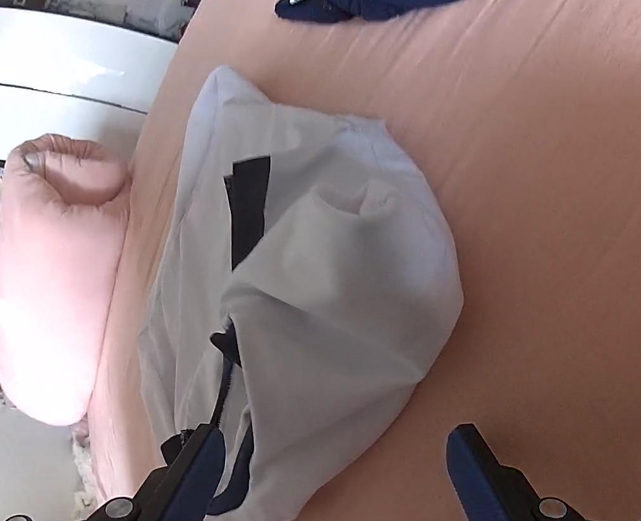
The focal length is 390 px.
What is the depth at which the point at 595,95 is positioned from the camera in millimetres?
109

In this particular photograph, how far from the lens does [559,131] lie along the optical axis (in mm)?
121

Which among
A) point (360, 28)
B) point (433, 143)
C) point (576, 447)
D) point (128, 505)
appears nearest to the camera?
point (128, 505)

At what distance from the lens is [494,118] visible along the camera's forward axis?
147 millimetres

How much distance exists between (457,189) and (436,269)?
1.77 inches

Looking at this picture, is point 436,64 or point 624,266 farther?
point 436,64

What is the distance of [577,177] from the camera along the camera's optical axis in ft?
0.37

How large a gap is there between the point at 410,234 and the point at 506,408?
0.07m

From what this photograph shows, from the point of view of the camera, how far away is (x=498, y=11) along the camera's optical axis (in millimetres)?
150

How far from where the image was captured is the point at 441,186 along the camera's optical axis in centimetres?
16.2

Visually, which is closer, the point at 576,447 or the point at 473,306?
the point at 576,447

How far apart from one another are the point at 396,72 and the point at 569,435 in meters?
0.20

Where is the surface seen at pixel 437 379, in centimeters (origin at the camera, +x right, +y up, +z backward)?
(4.5, -4.5, -14.2)

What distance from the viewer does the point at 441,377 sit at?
14.0 centimetres

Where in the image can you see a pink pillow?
[49, 279]

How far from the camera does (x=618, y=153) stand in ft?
0.33

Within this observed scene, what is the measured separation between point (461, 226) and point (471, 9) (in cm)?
12.3

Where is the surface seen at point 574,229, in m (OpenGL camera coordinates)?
(0.084, 0.013, -0.112)
